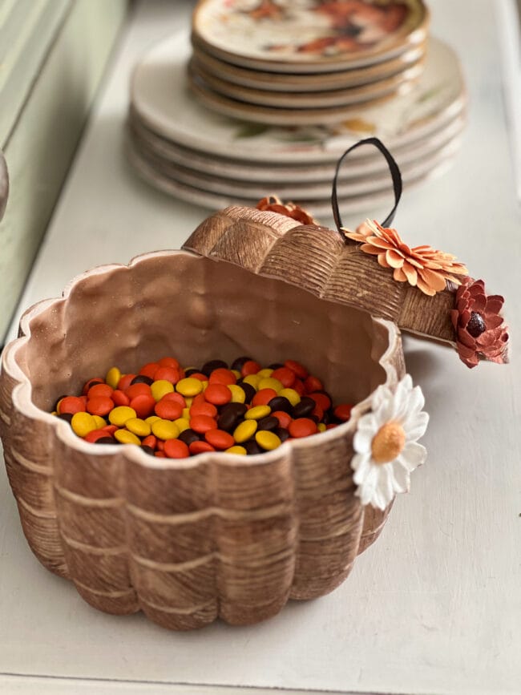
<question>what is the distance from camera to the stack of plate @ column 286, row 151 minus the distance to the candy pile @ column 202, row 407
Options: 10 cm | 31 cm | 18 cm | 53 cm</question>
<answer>18 cm</answer>
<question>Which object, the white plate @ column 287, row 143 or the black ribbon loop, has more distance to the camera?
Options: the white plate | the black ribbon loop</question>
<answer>the white plate</answer>
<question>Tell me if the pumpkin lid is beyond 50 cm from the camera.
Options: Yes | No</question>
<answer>Yes</answer>
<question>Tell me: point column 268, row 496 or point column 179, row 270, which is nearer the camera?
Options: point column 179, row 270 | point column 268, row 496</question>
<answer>point column 268, row 496</answer>
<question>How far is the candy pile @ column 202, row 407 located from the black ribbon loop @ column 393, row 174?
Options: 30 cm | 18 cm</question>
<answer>18 cm</answer>
